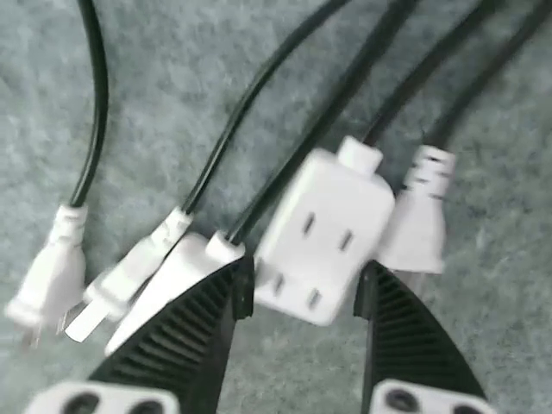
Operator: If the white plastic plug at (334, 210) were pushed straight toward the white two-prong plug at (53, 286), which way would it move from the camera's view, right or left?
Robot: left
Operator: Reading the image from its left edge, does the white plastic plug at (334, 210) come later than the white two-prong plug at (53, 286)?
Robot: yes
